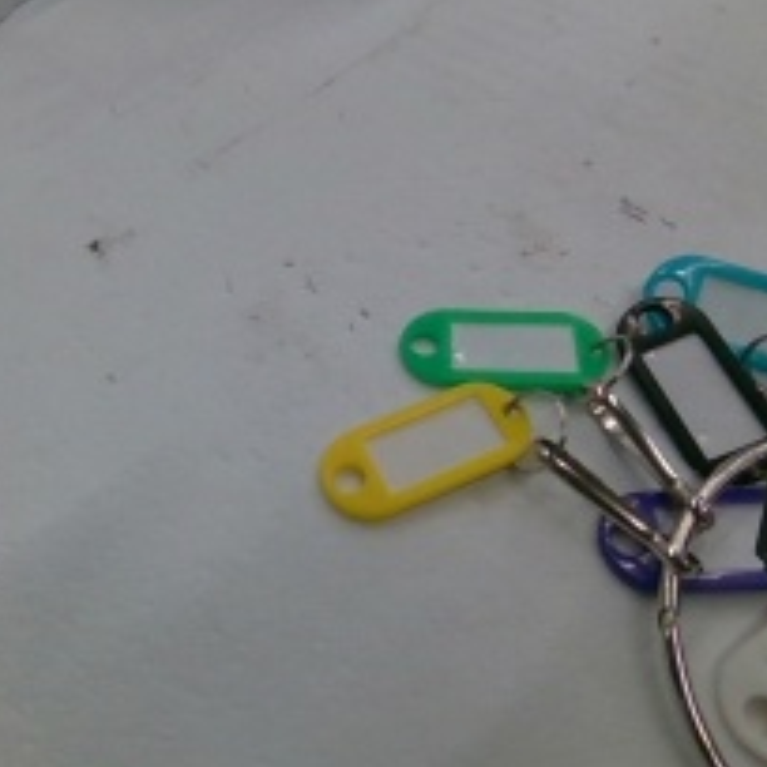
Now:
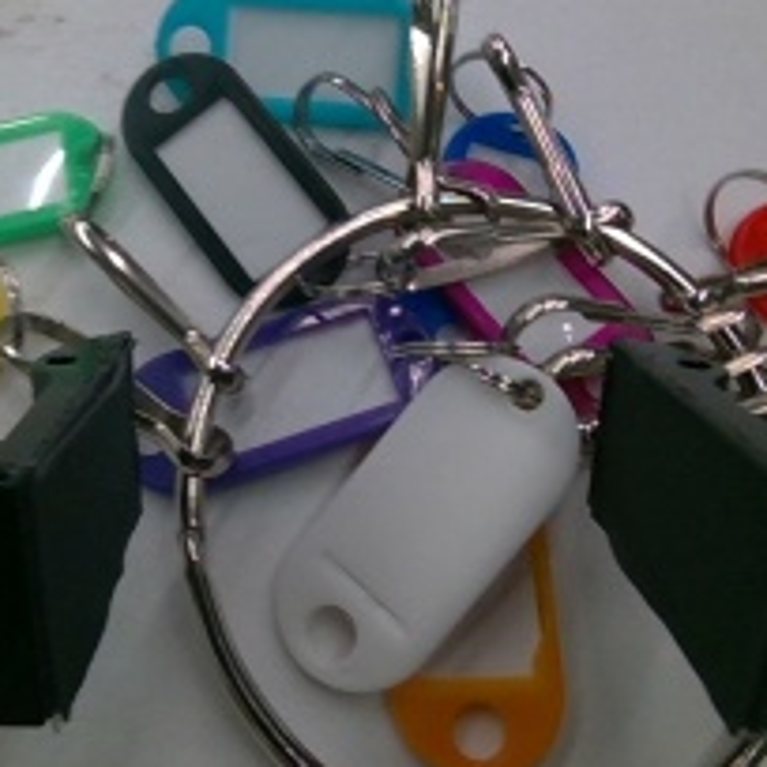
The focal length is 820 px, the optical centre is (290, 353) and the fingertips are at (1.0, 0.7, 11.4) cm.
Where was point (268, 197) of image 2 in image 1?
[723, 405]
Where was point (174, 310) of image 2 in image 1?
[657, 463]
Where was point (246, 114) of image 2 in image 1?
[712, 347]
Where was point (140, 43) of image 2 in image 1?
[623, 282]
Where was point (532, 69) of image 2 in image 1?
out of view
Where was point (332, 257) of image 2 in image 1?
out of view
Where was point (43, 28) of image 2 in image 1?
[552, 256]
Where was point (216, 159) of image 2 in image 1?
[686, 371]
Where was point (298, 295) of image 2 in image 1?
[747, 475]
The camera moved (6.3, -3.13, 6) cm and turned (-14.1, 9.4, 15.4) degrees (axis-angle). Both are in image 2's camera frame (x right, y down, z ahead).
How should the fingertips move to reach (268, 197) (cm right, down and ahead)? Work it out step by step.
Match in image 1: (723, 405)
Lens distortion: small
Corrected for the turn = (723, 405) rotated by (14.1, -9.4, -15.4) degrees = (546, 111)
Shift in x = 546 − 268 = 278 px
Pixels from centre = 546 − 290 = 256 px
Depth = (focal length × move right − pixels from centre × move ahead) ÷ shift = (820 × 6.3 − 256 × 6) ÷ 278 = (5166 − 1536) ÷ 278 = 3630 ÷ 278 = 13.1 cm
Right of the camera = (x − centre x) × depth ÷ focal length = (268 − 290) × 13.1 ÷ 820 = -0.4 cm
Down from the camera = (y − centre y) × depth ÷ focal length = (197 − 353) × 13.1 ÷ 820 = -2.5 cm
Offset = (right, down, depth) − fingertips = (-0.4, -2.5, 13.1) − (1.0, 0.7, 11.4) = (-1.4, -3.2, 1.7) cm
If I closed now, would that point be between the fingertips? no
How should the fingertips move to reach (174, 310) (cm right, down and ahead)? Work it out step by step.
Match in image 1: (657, 463)
Lens distortion: small
Corrected for the turn = (657, 463) rotated by (14.1, -9.4, -15.4) degrees = (498, 182)
Shift in x = 498 − 174 = 324 px
Pixels from centre = 498 − 290 = 208 px
Depth = (focal length × move right − pixels from centre × move ahead) ÷ shift = (820 × 6.3 − 208 × 6) ÷ 324 = (5166 − 1248) ÷ 324 = 3918 ÷ 324 = 12.1 cm
Right of the camera = (x − centre x) × depth ÷ focal length = (174 − 290) × 12.1 ÷ 820 = -1.7 cm
Down from the camera = (y − centre y) × depth ÷ focal length = (310 − 353) × 12.1 ÷ 820 = -0.6 cm
Offset = (right, down, depth) − fingertips = (-1.7, -0.6, 12.1) − (1.0, 0.7, 11.4) = (-2.7, -1.3, 0.7) cm
If I closed now, would that point be between the fingertips? maybe
